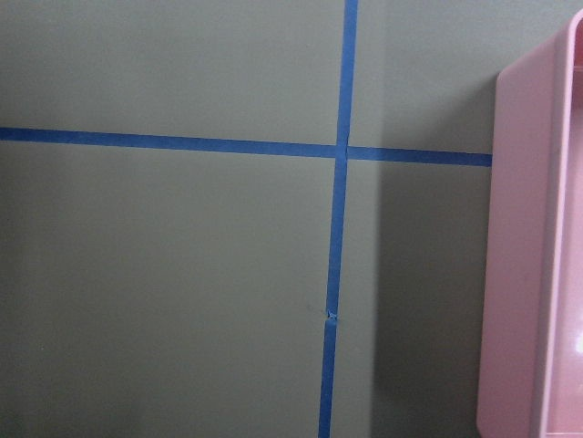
**How far from the camera would you say the surface at (250, 243) is?**
approx. 0.342 meters

**How far from the camera would you say the surface at (335, 328) is?**
approx. 0.350 meters

**How far from the camera would you say the surface at (46, 184) is?**
approx. 0.336 meters

